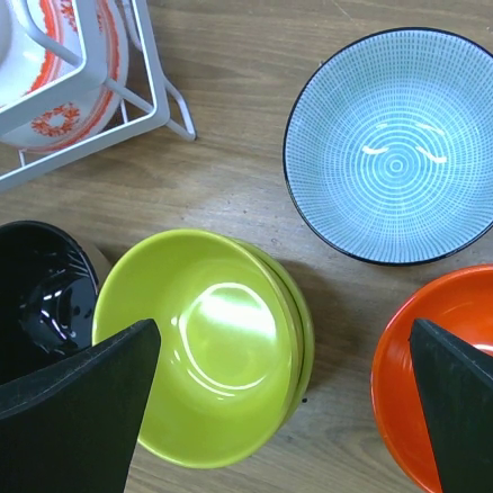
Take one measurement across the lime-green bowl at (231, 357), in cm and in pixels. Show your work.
Physical size ≈ 11.0 cm
Edge pixels: (154, 235), (252, 452)
Apparent size = √((252 − 154)² + (452 − 235)²) = 238 px
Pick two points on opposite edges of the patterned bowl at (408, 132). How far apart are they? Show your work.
Physical size ≈ 11.1 cm
Edge pixels: (406, 28), (406, 263)
Apparent size = 263 − 28 = 235 px
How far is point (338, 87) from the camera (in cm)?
22.7
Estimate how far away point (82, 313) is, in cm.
29.8
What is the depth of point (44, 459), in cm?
8.4
